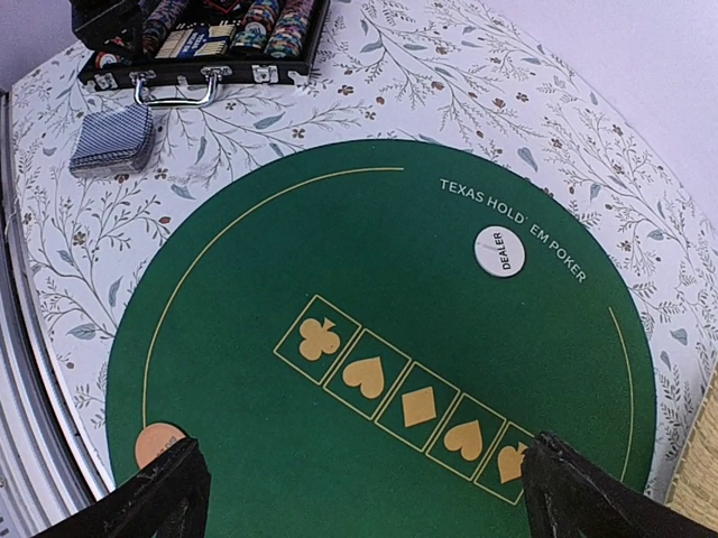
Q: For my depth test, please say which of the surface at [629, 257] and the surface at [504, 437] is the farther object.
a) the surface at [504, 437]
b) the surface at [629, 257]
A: b) the surface at [629, 257]
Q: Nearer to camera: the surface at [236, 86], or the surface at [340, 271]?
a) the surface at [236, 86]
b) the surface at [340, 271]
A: b) the surface at [340, 271]
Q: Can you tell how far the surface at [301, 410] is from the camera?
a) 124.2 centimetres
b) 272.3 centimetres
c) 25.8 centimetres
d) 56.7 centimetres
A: c) 25.8 centimetres
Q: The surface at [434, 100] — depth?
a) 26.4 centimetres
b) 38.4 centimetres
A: b) 38.4 centimetres
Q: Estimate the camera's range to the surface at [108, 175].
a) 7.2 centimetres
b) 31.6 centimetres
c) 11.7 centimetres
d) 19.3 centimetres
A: b) 31.6 centimetres
